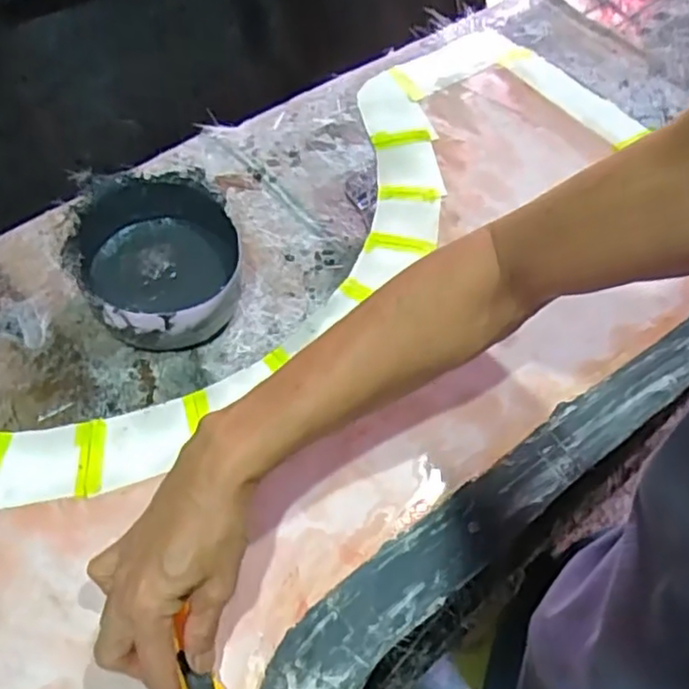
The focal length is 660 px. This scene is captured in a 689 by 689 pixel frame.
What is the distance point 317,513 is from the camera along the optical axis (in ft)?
1.52

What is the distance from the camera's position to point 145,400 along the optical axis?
2.317 feet

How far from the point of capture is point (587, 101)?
28.09 inches

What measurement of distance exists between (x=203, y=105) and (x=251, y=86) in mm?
141

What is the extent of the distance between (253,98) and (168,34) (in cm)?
30.3

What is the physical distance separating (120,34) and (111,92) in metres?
0.12

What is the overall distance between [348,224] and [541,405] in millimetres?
397

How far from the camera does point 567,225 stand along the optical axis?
1.141ft

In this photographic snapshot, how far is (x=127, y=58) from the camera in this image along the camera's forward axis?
1.26 m

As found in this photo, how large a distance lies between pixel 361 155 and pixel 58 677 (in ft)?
2.26

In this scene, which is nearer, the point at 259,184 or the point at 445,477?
the point at 445,477

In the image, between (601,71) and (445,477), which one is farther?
(601,71)

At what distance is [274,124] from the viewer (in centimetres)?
90.6

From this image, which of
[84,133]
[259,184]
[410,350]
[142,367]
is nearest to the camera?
[410,350]

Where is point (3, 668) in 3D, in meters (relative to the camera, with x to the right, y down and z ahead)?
(-0.209, 0.199, 0.405)

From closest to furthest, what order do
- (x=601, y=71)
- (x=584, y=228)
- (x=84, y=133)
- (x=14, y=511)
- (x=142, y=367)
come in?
(x=584, y=228) < (x=14, y=511) < (x=142, y=367) < (x=601, y=71) < (x=84, y=133)

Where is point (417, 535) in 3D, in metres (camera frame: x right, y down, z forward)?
(0.051, 0.134, 0.463)

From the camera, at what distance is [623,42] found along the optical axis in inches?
40.40

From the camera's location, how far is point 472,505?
0.48 m

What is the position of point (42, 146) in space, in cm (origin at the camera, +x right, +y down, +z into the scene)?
(-57.9, -38.0, 126.5)

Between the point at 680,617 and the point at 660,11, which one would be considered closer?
the point at 680,617

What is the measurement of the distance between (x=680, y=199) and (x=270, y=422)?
0.772ft

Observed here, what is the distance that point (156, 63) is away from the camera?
131.8cm
